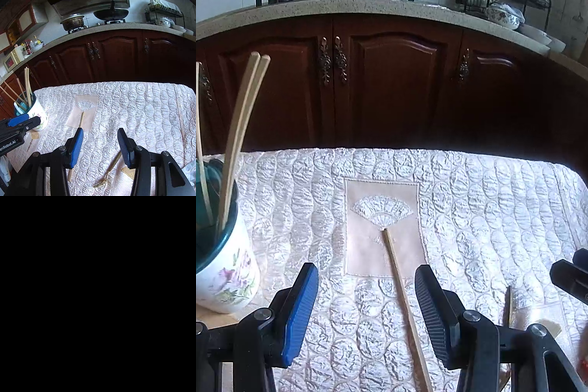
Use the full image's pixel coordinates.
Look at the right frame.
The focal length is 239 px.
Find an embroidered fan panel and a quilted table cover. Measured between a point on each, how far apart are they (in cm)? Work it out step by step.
Embroidered fan panel: pixel (381, 212), depth ≈ 32.3 cm
Quilted table cover: pixel (466, 212), depth ≈ 32.7 cm
Difference in the image plane ≈ 12.5 cm
Depth difference = 32.7 − 32.3 = 0.4 cm
Total distance = √(difference in the image plane² + depth difference²) = √(12.5² + 0.4²) = 12.5 cm
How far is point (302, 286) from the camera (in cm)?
9.8
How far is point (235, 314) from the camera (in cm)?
23.0
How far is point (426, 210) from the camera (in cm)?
32.5
